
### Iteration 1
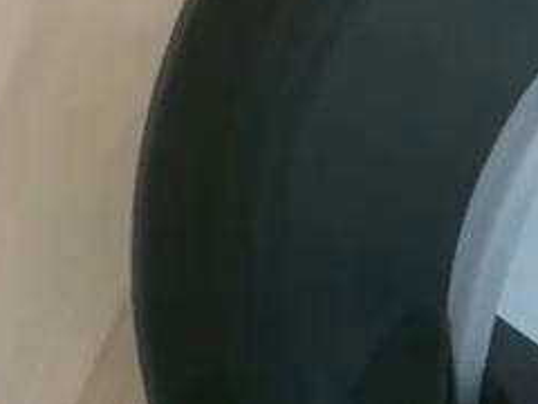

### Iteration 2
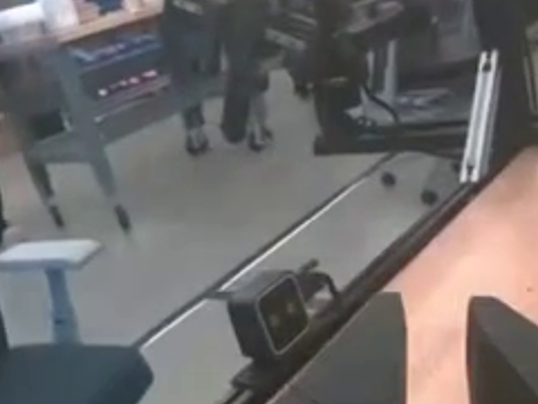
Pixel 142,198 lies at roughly 439.9 cm from the camera.
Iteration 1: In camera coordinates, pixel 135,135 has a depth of 17.8 cm.
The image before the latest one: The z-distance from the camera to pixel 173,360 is 15.2 cm.
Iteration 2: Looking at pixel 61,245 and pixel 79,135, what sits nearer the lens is pixel 61,245.
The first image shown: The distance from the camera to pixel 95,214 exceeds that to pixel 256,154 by 2.7 cm.
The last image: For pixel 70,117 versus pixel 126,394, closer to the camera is pixel 126,394.
